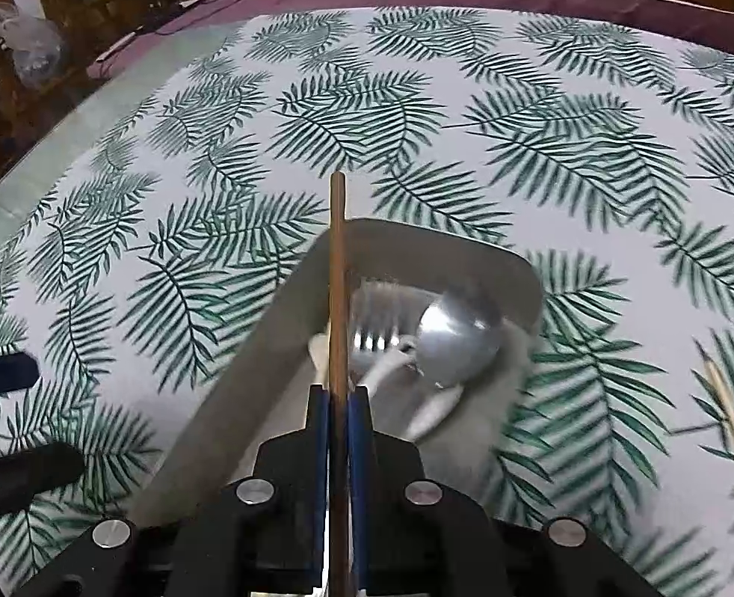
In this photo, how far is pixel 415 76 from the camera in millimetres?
438

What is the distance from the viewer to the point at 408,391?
21.8 centimetres

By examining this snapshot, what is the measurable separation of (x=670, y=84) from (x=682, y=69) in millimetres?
56

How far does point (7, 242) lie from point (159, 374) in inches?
15.08

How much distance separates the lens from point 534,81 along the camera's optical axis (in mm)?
394

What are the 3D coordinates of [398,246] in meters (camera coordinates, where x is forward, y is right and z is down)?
(0.247, 0.017, -0.028)

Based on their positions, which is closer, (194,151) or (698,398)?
(698,398)

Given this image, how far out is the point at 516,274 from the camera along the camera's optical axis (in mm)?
213

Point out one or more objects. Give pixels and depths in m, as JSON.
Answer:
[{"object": "metal spoon", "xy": [459, 336], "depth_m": 0.207}, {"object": "dark brown chopstick", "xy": [337, 263], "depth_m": 0.154}, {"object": "steel tray", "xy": [221, 405], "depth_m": 0.207}]

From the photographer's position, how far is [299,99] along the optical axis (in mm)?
456

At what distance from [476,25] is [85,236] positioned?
521 millimetres

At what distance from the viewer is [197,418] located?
19.4 centimetres

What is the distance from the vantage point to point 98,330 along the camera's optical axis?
1.040ft

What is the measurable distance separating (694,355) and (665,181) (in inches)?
5.80

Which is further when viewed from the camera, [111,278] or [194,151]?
[194,151]

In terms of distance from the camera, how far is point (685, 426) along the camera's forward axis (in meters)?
0.189

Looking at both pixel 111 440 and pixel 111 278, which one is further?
pixel 111 278

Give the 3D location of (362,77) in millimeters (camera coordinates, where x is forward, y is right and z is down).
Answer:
(462, -3, -240)
